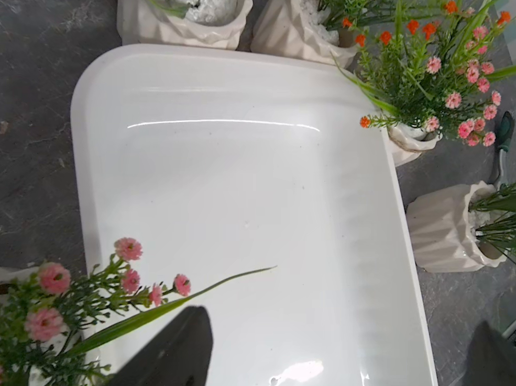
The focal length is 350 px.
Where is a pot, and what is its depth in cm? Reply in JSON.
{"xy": [448, 248], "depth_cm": 38.2}
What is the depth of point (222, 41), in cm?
24.5
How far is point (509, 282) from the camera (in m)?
0.539
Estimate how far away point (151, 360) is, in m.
0.072
